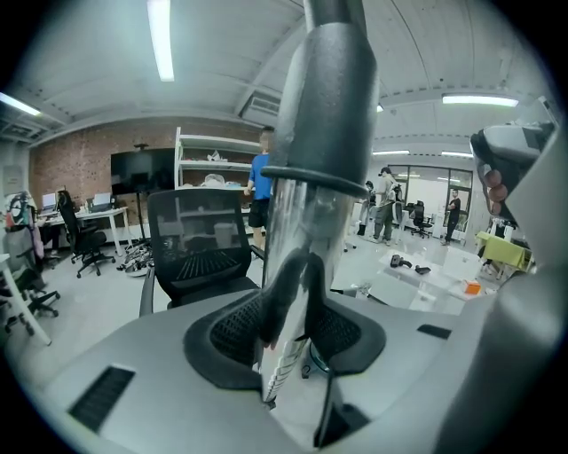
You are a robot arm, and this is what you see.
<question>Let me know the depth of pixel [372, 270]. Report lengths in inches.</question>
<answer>about 70.7 in</answer>
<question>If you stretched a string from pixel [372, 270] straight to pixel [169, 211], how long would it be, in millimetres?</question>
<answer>about 2416 mm</answer>
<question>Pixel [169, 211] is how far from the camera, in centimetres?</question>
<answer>about 55.3 cm</answer>
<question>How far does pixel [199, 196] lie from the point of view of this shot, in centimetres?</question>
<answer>about 66.1 cm</answer>
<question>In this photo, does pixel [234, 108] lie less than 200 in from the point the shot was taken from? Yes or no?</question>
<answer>yes</answer>
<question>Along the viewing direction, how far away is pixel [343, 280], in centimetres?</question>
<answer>about 157.1 cm</answer>
